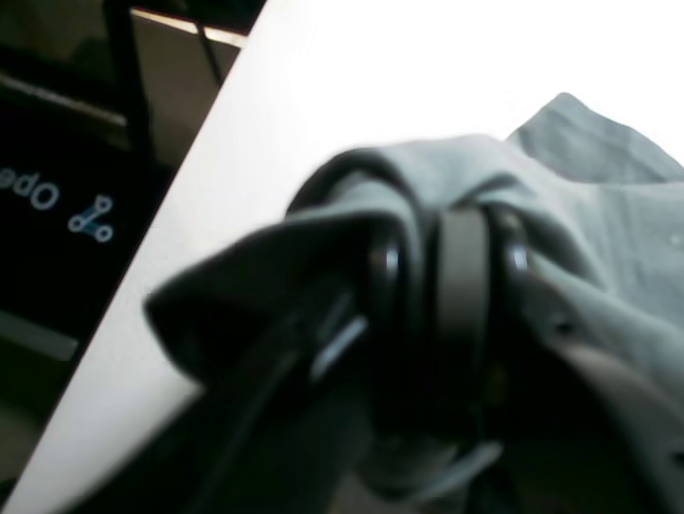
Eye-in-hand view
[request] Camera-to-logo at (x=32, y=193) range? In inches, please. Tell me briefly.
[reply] That's 34.2 inches.
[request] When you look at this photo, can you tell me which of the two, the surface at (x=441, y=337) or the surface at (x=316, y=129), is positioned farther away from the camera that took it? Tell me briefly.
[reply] I think the surface at (x=316, y=129).
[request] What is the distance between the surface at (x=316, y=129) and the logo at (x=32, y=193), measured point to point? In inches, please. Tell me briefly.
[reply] Straight line: 26.0 inches.
